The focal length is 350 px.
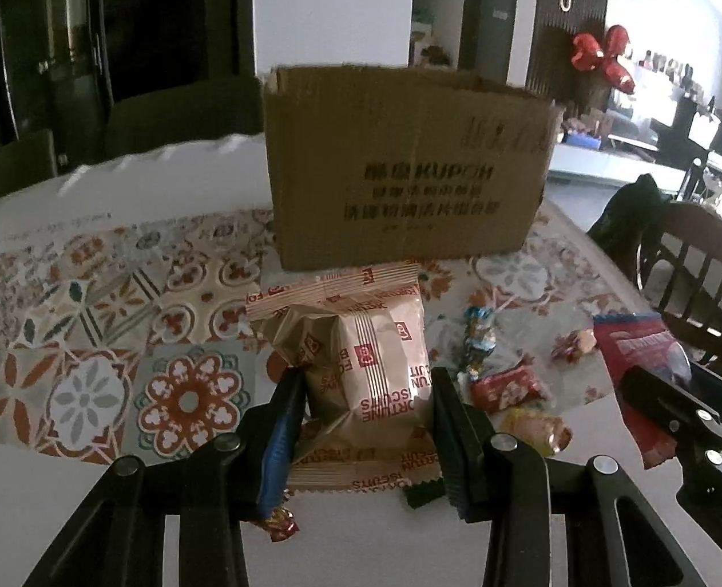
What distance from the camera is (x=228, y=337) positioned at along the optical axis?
0.241 meters

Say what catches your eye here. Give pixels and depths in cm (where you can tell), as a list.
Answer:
- small red packet (506,388): 19.5 cm
- brown cardboard box (403,168): 24.0 cm
- patterned runner (83,334): 23.2 cm
- small red candy (277,520)
- tan biscuit packet (363,357): 10.1 cm
- round white table (369,557): 13.9 cm

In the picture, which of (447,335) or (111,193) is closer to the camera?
(447,335)

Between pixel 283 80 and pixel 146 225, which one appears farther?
pixel 146 225

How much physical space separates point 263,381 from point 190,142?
559mm

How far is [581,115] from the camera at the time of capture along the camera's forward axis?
1960 millimetres

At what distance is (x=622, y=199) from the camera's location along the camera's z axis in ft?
1.268

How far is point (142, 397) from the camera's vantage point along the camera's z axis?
0.649ft

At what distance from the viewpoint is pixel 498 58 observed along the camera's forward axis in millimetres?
2267

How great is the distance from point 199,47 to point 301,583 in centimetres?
166.4

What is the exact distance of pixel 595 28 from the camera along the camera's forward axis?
1.569 meters

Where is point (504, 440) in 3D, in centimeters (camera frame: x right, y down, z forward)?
(3.6, 3.7, 7.7)

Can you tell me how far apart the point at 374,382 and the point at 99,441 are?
0.202m

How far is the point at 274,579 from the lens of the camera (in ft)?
0.417

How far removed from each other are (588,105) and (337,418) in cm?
285.3

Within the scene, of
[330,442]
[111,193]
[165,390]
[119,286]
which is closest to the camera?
[330,442]

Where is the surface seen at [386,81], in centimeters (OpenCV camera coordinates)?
(2.6, -21.9, 31.6)

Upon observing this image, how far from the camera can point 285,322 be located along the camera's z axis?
0.368ft
